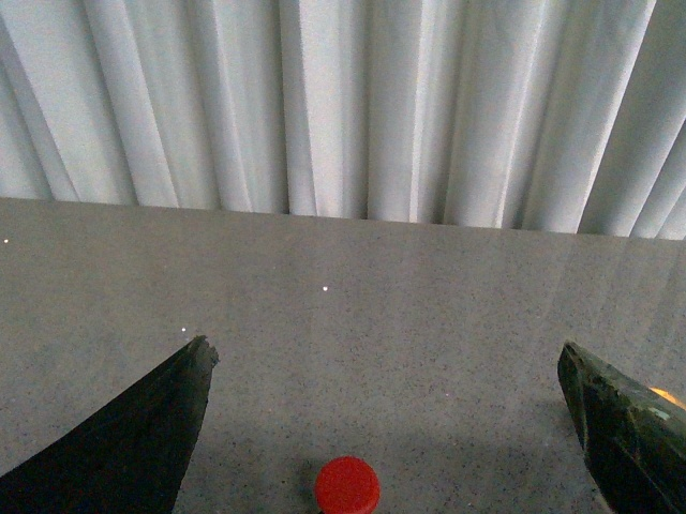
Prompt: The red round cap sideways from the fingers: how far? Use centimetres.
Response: left: 0.7 centimetres

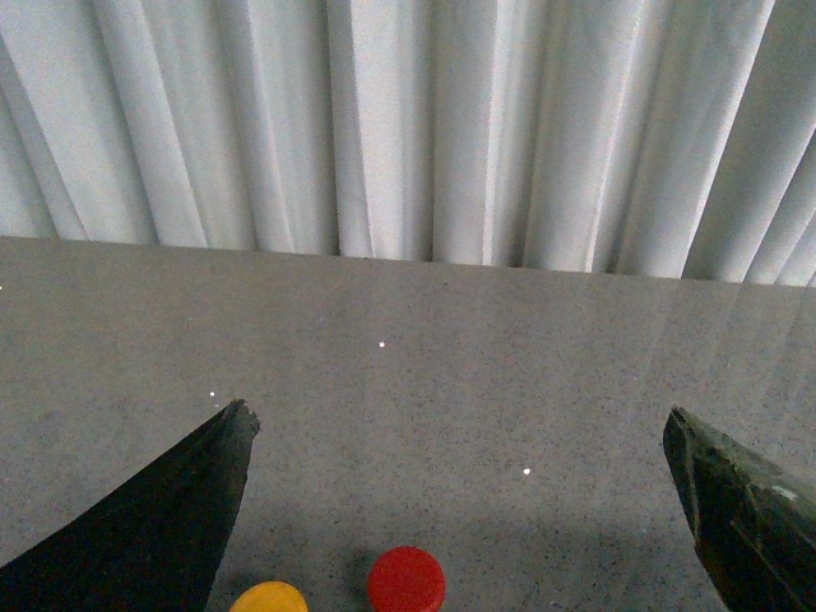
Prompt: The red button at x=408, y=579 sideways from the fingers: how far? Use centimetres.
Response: left: 0.8 centimetres

